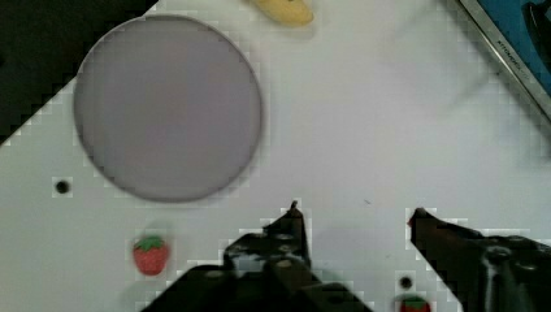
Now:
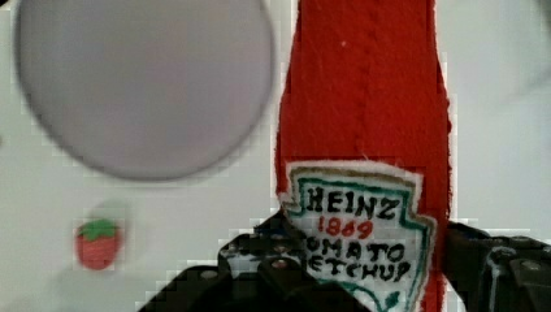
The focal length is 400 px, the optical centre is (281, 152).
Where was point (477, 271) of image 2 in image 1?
on the gripper
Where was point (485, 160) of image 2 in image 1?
[427, 116]
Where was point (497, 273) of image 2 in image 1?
on the gripper
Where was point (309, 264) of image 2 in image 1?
moved
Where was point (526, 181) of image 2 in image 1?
[457, 127]
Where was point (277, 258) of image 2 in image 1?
on the gripper
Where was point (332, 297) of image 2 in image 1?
on the gripper
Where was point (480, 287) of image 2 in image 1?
on the gripper
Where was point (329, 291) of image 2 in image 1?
on the gripper
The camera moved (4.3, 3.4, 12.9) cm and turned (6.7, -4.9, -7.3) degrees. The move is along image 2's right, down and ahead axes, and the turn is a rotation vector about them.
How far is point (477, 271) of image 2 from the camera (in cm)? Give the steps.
Same point in image 1: it moves with the camera, so can't triangulate
Depth ≈ 12.6 cm
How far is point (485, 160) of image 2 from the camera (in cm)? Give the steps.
Same point in image 1: (427, 116)
Lens distortion: small
Corrected for the turn = (427, 116) rotated by (-6.7, 4.9, 7.3) degrees = (467, 184)
Parallax in y = 184 - 160 = 24 px
Pixels from centre = 184 - 152 = 32 px
Depth = (focal length × move down - pixels from centre × move ahead) / parallax = (400 × 3.4 - 32 × 12.9) / 24 = (1360 - 412.8) / 24 = 947.2 / 24 = 39.5 cm
